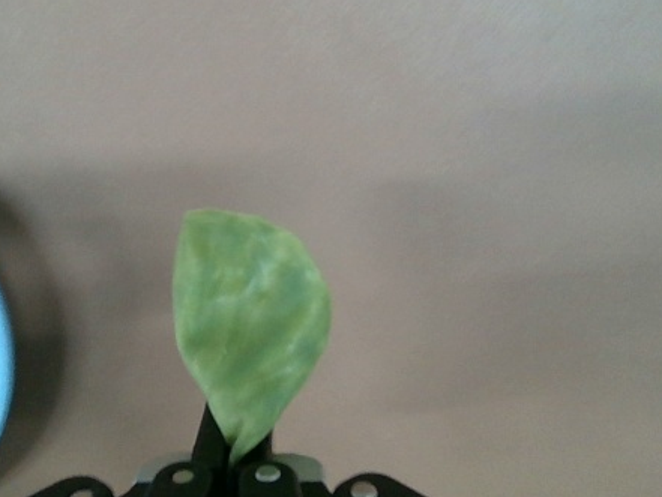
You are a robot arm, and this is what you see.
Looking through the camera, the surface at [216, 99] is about twenty-four centimetres away.
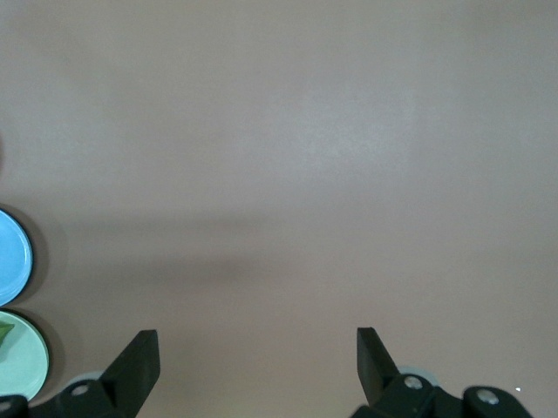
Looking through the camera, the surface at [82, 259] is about sixty-two centimetres away.
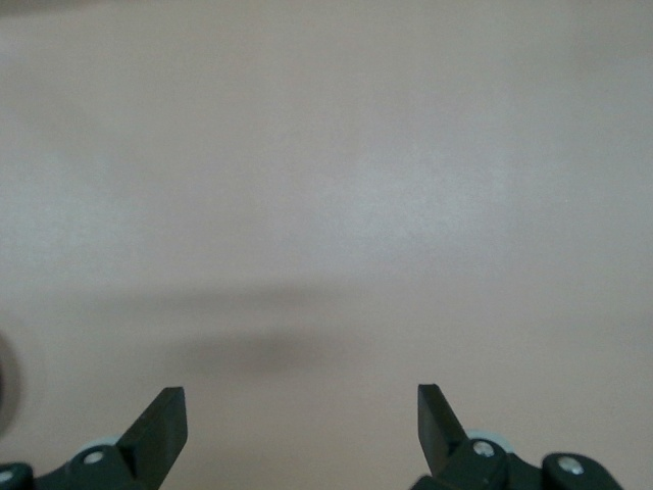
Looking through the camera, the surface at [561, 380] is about fifty-two centimetres away.
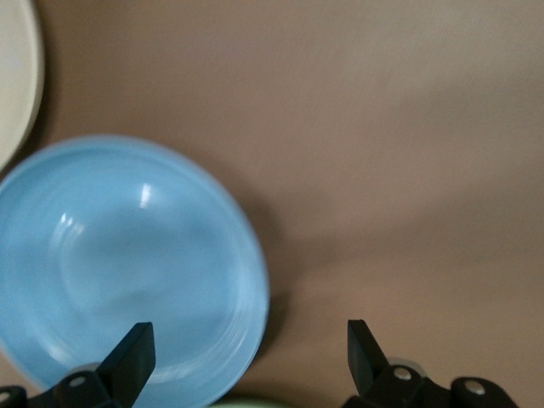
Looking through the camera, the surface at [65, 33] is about twenty-one centimetres away.
